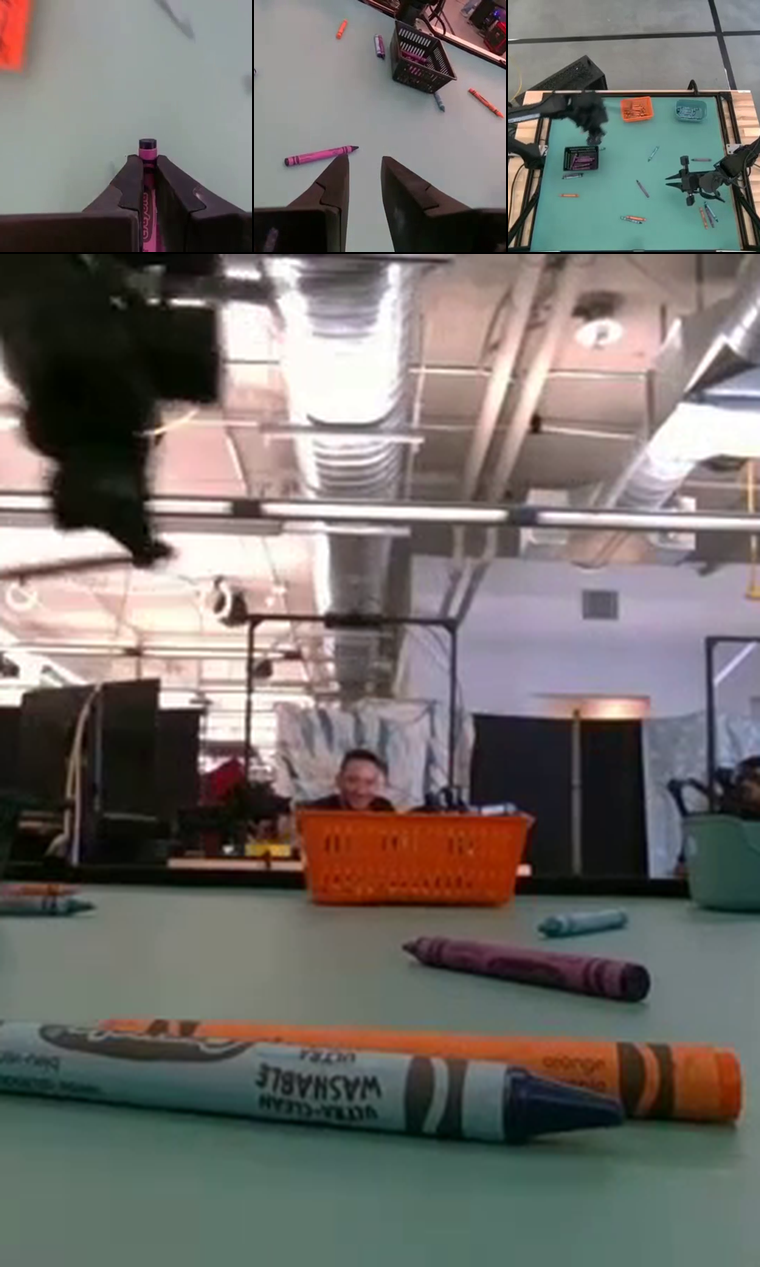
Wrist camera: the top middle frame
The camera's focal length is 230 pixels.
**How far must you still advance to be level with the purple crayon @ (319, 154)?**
~12.6 cm

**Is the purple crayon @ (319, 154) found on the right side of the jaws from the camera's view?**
no

